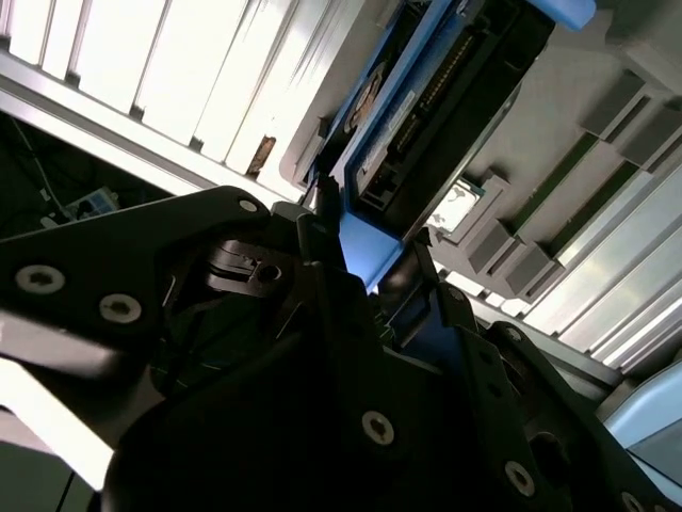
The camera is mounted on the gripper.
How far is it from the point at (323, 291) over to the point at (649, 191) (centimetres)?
approx. 30.3cm
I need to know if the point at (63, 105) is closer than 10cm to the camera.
no
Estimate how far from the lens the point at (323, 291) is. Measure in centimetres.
approx. 8.8cm
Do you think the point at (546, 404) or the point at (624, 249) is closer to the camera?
the point at (546, 404)
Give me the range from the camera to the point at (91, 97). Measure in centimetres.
approx. 26.0cm
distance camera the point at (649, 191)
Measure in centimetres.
approx. 29.0cm
